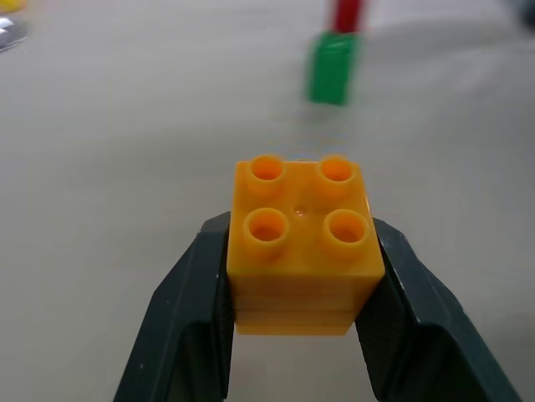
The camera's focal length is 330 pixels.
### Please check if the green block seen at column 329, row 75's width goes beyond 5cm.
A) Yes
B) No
B

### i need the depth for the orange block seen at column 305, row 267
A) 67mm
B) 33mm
A

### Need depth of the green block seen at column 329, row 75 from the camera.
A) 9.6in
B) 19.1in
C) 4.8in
A

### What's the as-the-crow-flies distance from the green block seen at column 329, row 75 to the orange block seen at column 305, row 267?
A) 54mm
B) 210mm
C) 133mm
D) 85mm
B

